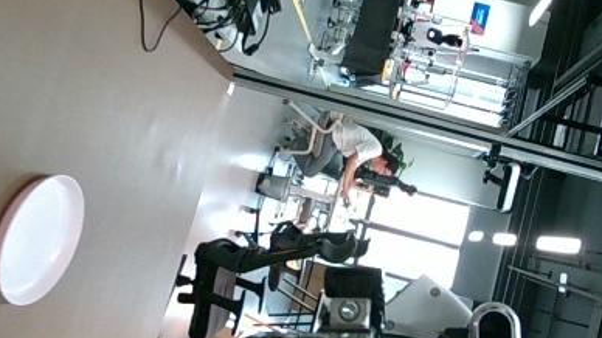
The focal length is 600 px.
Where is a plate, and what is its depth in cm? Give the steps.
Location: (38, 233)
Opposite edges: (6, 299), (68, 176)
Apparent span = √((68 - 6)² + (299 - 176)²) = 138 px
True span ≈ 18.3 cm
Depth = focal length · true span / apparent span = 600 · 18.3 / 138 = 79.6 cm
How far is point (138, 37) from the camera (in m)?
0.995
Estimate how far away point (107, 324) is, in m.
1.188
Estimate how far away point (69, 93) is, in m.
0.834
